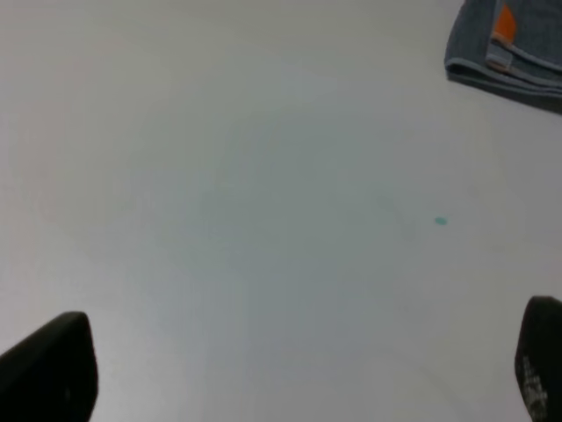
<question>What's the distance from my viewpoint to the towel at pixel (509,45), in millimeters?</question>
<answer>Along the camera's viewing axis, the towel at pixel (509,45) is 476 mm out.</answer>
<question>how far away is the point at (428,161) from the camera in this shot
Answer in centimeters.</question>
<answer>Relative to the camera, the point at (428,161) sits at a depth of 44.1 cm.</answer>
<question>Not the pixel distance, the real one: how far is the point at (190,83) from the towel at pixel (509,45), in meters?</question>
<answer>The point at (190,83) and the towel at pixel (509,45) sit about 0.284 m from each other.</answer>
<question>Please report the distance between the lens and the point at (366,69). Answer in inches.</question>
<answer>In camera coordinates, the point at (366,69) has a depth of 19.4 in.</answer>
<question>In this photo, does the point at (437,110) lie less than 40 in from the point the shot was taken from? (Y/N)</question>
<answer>Y.</answer>
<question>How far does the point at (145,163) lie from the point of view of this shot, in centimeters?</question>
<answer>The camera sees the point at (145,163) at a depth of 43.0 cm.</answer>
